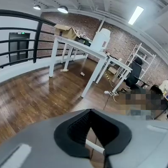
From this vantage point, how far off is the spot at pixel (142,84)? 3.09 metres
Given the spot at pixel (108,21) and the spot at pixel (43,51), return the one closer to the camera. the spot at pixel (108,21)
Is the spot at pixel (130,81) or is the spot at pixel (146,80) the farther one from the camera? the spot at pixel (146,80)
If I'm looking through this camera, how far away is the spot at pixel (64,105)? 0.86 metres
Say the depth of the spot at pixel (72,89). 1.16 metres
